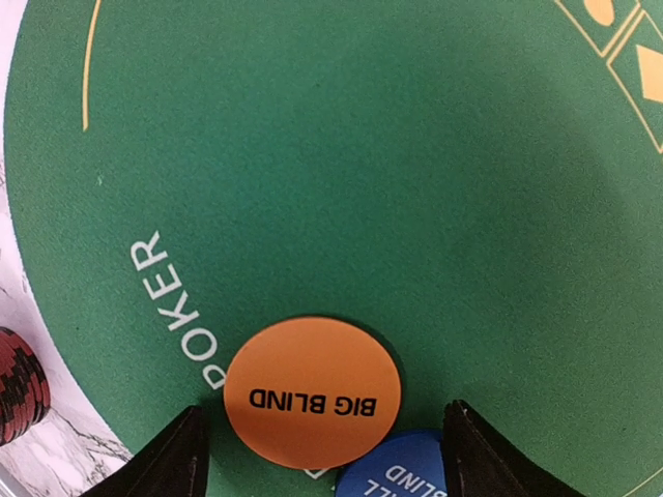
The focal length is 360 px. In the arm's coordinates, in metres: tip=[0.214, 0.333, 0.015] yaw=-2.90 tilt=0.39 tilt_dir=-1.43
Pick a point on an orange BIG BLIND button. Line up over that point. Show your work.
Orange BIG BLIND button: at (312, 391)
Where the gripper would land: (327, 426)
Offset right in the picture ≈ -0.005 m
Offset up in the picture ≈ 0.013 m
Picture right, in the arm's axes = (cos(yaw), sin(yaw)) = (cos(-2.90), sin(-2.90)) = (-0.971, -0.239)
Picture up, in the arm's axes = (-sin(yaw), cos(yaw)) = (0.239, -0.971)
Move = offset right × picture right + offset up × picture up = -0.005 × (-0.971, -0.239) + 0.013 × (0.239, -0.971) = (0.008, -0.011) m
New position = tip + move = (0.214, 0.333) + (0.008, -0.011) = (0.222, 0.322) m
Distance to move = √(0.008² + (-0.011)²) = 0.014 m
Lined up to begin with (within 0.02 m)? 0.014 < 0.02, so yes
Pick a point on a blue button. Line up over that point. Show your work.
Blue button: at (399, 477)
Where the gripper would land: (327, 426)
Offset right in the picture ≈ 0.022 m
Offset up in the picture ≈ -0.023 m
Picture right, in the arm's axes = (cos(yaw), sin(yaw)) = (cos(-2.90), sin(-2.90)) = (-0.971, -0.239)
Picture up, in the arm's axes = (-sin(yaw), cos(yaw)) = (0.239, -0.971)
Move = offset right × picture right + offset up × picture up = 0.022 × (-0.971, -0.239) + (-0.023) × (0.239, -0.971) = (-0.027, 0.017) m
New position = tip + move = (0.214, 0.333) + (-0.027, 0.017) = (0.187, 0.350) m
Distance to move = √((-0.027)² + 0.017²) = 0.032 m
Lined up to begin with (within 0.02 m)? 0.032 ≥ 0.02, so no
